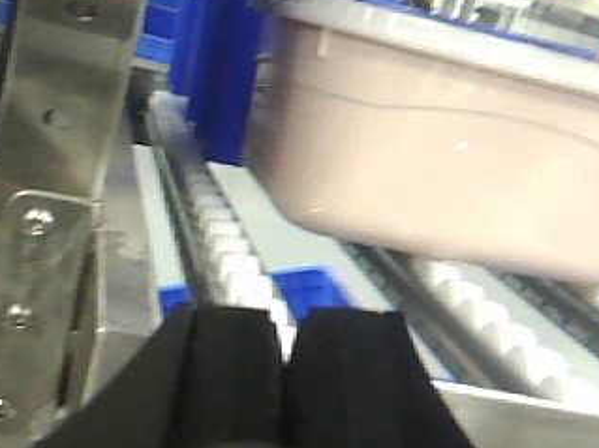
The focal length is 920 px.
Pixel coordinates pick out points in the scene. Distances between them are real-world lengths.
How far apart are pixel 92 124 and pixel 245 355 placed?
0.30m

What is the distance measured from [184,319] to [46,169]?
0.988ft

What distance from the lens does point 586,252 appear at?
63.2 cm

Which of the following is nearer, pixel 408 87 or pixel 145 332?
pixel 145 332

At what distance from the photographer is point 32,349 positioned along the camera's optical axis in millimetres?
429

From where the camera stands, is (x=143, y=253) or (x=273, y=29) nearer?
(x=143, y=253)

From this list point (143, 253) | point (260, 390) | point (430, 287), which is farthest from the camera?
point (430, 287)

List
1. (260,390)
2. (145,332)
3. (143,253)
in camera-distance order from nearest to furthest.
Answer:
(260,390) < (145,332) < (143,253)

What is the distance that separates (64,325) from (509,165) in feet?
1.05

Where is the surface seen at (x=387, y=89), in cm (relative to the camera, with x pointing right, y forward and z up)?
(5.6, 58.3, 8.6)

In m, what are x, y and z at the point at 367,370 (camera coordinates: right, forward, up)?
(0.007, 0.100, -0.016)

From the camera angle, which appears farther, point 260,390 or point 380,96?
point 380,96

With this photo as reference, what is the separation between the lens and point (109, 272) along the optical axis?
0.35 metres

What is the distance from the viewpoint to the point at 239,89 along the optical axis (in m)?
0.79

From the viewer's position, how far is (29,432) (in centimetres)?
44.3

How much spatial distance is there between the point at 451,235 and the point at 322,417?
0.52m

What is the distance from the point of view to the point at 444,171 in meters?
0.60

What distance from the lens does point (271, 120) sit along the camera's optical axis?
635 mm

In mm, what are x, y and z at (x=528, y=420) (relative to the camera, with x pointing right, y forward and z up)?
(85, 352, -73)

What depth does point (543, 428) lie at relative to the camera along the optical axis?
35.4 cm

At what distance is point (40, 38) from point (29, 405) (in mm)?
177

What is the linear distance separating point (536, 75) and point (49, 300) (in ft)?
1.12

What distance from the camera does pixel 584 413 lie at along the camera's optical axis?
14.09 inches
